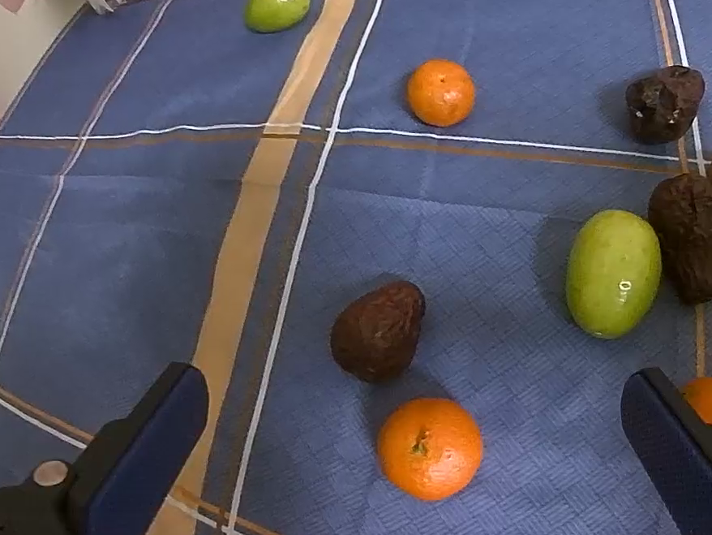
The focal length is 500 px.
**Question:** If a sonar at the camera pinged, whose echo would come back first, the small green fruit @ x=277, y=5 or the dark avocado?
A. the dark avocado
B. the small green fruit
**Answer:** A.

**Question:** After exchanging the positions of the orange @ x=429, y=447 and the small green fruit @ x=277, y=5, would the camera see the small green fruit @ x=277, y=5 as the more distant of the two?
A. no
B. yes
**Answer:** A.

**Question:** If I drag the large green fruit @ x=614, y=273 straight toward the dark avocado, which way does it move in the image, left or right?
A. right
B. left
**Answer:** B.

**Question:** Which way should I push the large green fruit @ x=614, y=273 to get it closer to the dark avocado: right or left, from the camera's view?
A. left
B. right
**Answer:** A.

